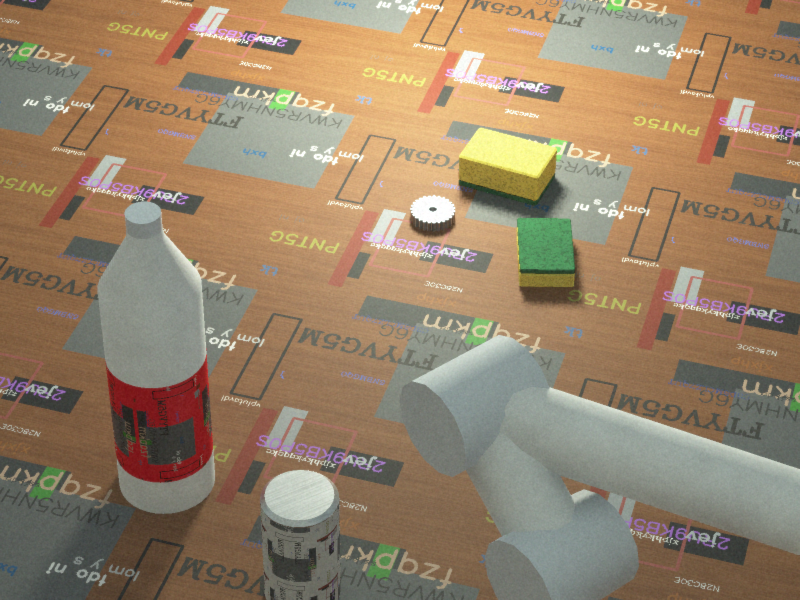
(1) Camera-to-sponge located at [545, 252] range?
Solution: 6.9 ft, roughly.
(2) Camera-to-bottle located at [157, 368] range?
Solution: About 5.7 ft from the camera.
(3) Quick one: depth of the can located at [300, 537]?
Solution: Depth: 5.5 ft.
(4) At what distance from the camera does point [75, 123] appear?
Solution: 7.5 ft or so.
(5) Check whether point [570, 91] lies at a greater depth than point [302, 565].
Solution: yes
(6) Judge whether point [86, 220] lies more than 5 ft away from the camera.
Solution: yes
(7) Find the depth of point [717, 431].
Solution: Its depth is about 6.3 ft.
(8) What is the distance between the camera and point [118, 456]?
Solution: That's 6.0 ft.
